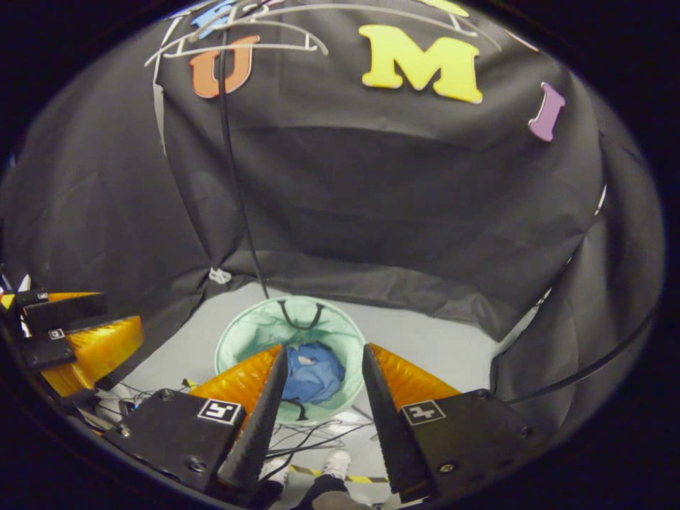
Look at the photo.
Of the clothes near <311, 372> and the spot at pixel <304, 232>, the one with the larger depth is the spot at pixel <304, 232>.
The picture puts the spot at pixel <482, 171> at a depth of 0.56 m.
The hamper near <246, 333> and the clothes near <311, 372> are 0.23 m apart.
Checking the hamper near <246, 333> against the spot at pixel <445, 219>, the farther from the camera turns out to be the spot at pixel <445, 219>.
